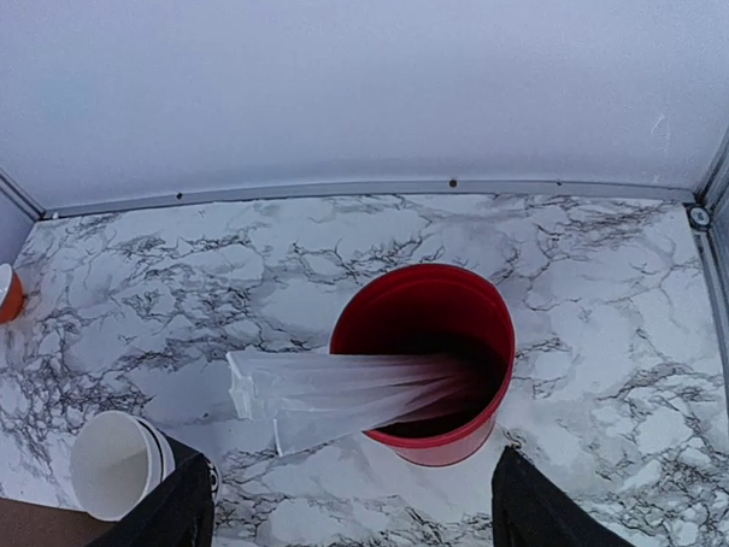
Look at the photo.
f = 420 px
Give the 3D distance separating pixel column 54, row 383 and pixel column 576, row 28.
Approximately 29.2 inches.
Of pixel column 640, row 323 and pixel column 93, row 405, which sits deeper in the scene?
Pixel column 93, row 405.
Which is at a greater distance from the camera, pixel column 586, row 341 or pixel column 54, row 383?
Pixel column 54, row 383.
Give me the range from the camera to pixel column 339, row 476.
Approximately 13.1 inches.
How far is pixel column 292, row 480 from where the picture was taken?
Approximately 13.3 inches.
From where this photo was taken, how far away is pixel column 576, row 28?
Approximately 11.6 inches.
